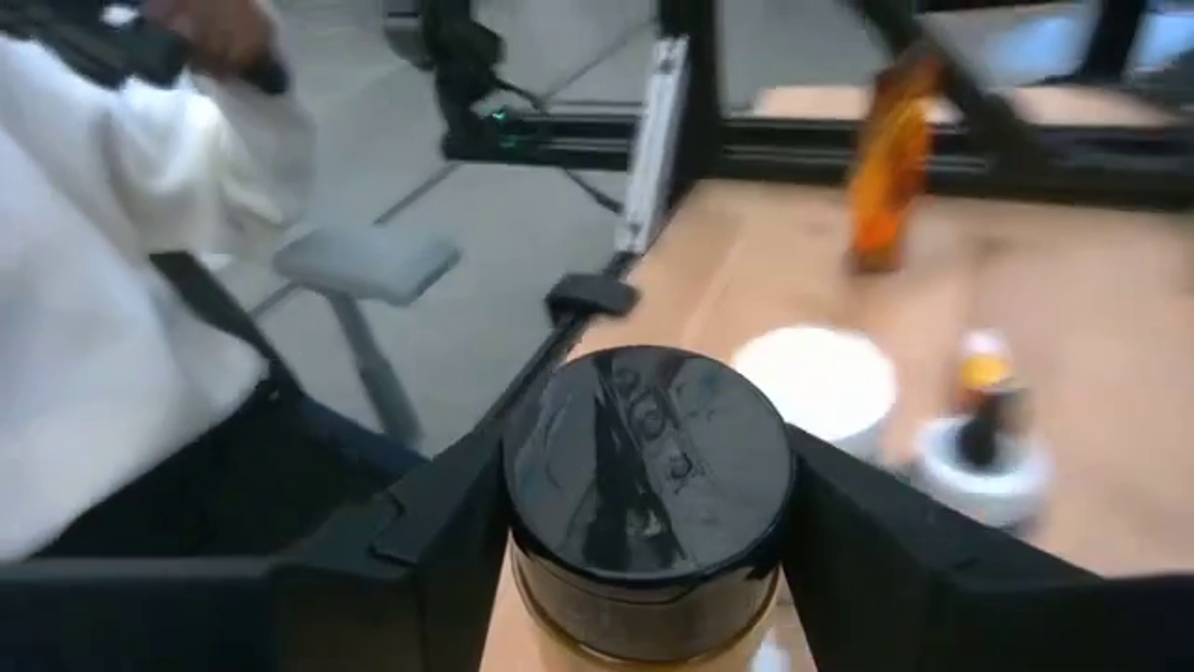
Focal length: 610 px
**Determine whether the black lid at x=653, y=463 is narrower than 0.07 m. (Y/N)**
Y.

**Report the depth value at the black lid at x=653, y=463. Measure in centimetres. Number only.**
9

